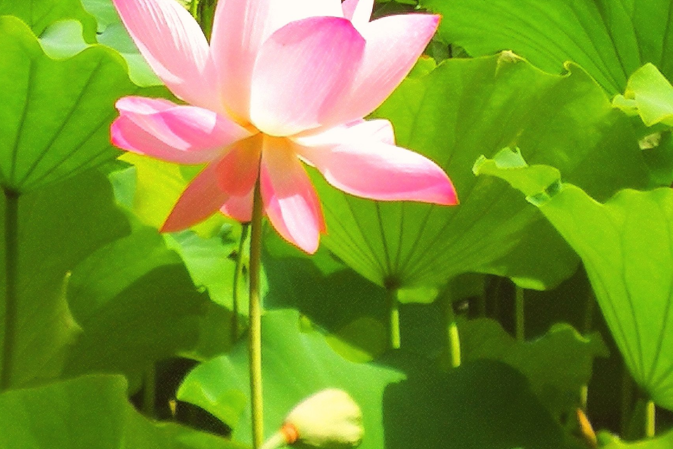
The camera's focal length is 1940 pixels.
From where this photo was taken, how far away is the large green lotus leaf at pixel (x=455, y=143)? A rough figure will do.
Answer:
Roughly 1.44 m.
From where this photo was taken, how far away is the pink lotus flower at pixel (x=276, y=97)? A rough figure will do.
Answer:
Roughly 1.41 m.
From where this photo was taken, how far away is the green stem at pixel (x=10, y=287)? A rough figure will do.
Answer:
Roughly 1.42 m.
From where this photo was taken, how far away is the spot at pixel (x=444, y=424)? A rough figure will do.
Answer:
Roughly 1.41 m.
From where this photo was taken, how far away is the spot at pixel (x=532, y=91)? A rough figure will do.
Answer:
Roughly 1.44 m.
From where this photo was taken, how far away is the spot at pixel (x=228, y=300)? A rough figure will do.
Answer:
Roughly 1.43 m.
